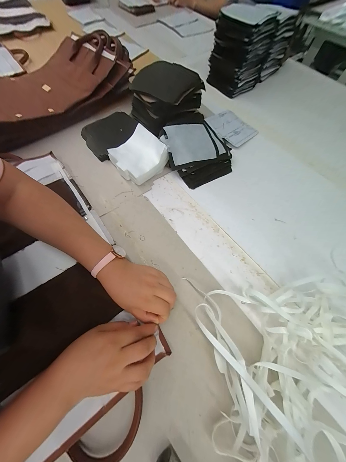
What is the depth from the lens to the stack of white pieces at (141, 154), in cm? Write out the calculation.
Opposite edges: (119, 174), (159, 139)
True size across the line of sight ≈ 13.1 cm
Apparent size = √((159 − 119)² + (174 − 139)²) = 53 px
Focal length ≈ 160 px
Depth = focal length × true size ÷ apparent size = 160 × 13.1 ÷ 53 = 39.5 cm
